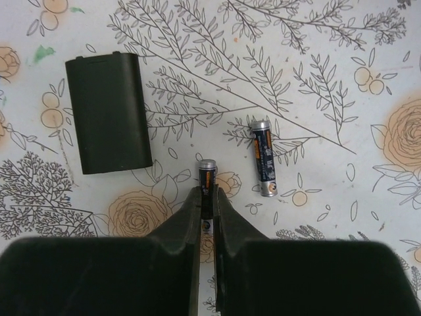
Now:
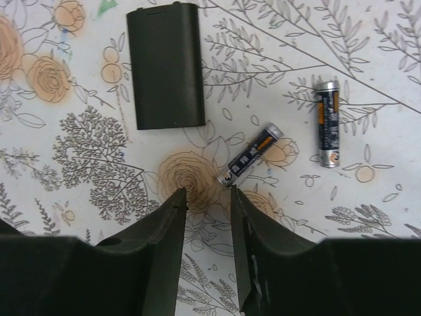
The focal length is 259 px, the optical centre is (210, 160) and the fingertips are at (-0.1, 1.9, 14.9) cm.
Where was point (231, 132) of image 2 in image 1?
[178, 170]
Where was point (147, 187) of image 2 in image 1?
[97, 229]
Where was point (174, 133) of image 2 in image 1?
[122, 174]
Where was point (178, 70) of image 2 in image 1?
[122, 115]
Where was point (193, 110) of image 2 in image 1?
[139, 151]
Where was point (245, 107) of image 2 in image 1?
[189, 146]
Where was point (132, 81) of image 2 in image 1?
[75, 125]
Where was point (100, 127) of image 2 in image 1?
[42, 172]
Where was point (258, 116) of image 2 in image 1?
[202, 154]
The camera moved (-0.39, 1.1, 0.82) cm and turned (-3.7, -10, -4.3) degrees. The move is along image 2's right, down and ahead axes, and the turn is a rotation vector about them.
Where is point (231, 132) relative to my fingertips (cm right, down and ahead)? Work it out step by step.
Match in image 1: (178, 170)
Lens distortion: small
Without the rotation = (178, 170) rotated by (3.7, 10, 4.3) degrees = (223, 153)
Disparity in y = 153 − 132 = 21 px
Pixels from centre = 153 − 160 = -7 px
Depth = (focal length × move down − pixels from centre × move ahead) / disparity = (259 × 1.1 − (-7) × 0.82) / 21 = (284.9 − (-5.74)) / 21 = 290.64 / 21 = 13.8 cm
Right of the camera = (x − centre x) × depth / focal length = (231 − 210) × 13.8 / 259 = 1.1 cm
Down from the camera = (y − centre y) × depth / focal length = (132 − 160) × 13.8 / 259 = -1.5 cm
Offset = (right, down, depth) − fingertips = (1.1, -1.5, 13.8) − (-0.1, 1.9, 14.9) = (1.2, -3.4, -1.1) cm
Between the fingers? no
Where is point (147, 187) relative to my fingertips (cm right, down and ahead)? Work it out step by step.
Match in image 1: (97, 229)
Lens distortion: small
Without the rotation = (97, 229) rotated by (3.7, 10, 4.3) degrees = (145, 202)
Disparity in y = 202 − 187 = 15 px
Pixels from centre = 202 − 160 = 42 px
Depth = (focal length × move down − pixels from centre × move ahead) / disparity = (259 × 1.1 − 42 × 0.82) / 15 = (284.9 − 34.44) / 15 = 250.46 / 15 = 16.7 cm
Right of the camera = (x − centre x) × depth / focal length = (147 − 210) × 16.7 / 259 = -4.1 cm
Down from the camera = (y − centre y) × depth / focal length = (187 − 160) × 16.7 / 259 = 1.7 cm
Offset = (right, down, depth) − fingertips = (-4.1, 1.7, 16.7) − (-0.1, 1.9, 14.9) = (-4.0, -0.2, 1.8) cm
Between the fingers? maybe
